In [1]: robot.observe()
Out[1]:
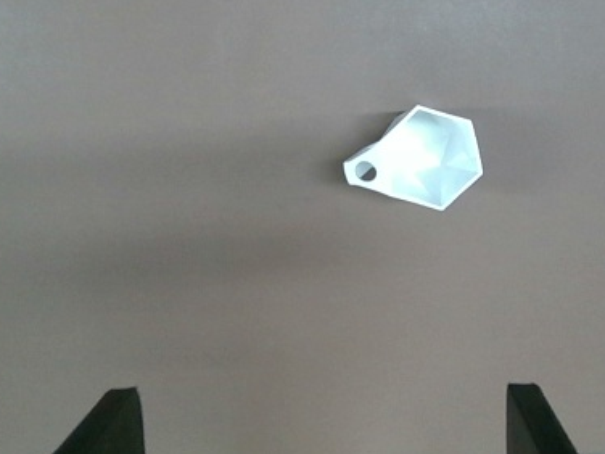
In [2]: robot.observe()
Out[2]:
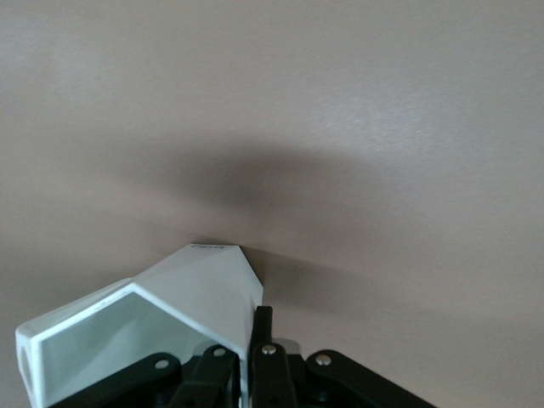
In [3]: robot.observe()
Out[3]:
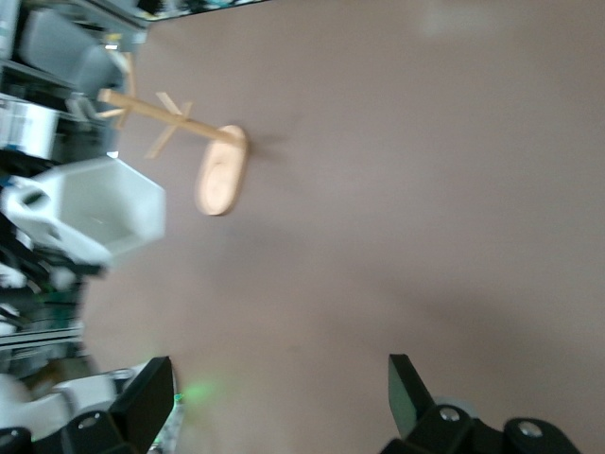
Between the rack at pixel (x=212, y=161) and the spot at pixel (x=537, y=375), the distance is 30.4 inches.
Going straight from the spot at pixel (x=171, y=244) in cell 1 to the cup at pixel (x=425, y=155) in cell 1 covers 10.4 inches.
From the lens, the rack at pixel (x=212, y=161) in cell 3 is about 35.6 inches away.
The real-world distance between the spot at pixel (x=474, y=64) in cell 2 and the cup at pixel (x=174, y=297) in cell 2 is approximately 7.4 inches.
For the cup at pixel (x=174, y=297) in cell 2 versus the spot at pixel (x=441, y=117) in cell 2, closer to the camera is the cup at pixel (x=174, y=297) in cell 2.
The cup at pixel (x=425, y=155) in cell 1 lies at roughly 21.8 inches from the camera.
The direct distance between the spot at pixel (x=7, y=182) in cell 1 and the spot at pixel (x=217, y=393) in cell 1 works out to 11.7 inches.
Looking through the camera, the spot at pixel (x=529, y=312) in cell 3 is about 17.6 inches away.
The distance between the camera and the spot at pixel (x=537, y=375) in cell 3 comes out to 17.1 inches.
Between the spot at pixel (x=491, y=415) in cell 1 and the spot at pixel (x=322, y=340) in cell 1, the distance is 7.6 inches.
